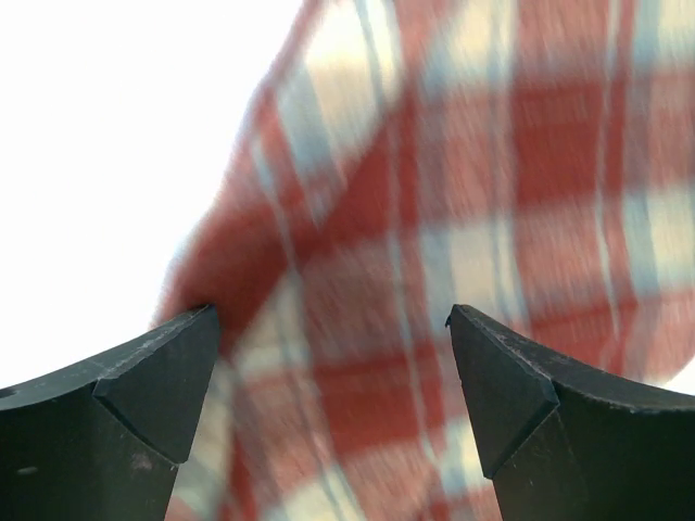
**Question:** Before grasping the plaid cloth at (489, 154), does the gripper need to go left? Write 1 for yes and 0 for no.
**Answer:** 0

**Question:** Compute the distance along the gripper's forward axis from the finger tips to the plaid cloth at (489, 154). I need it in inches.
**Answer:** 2.2 inches

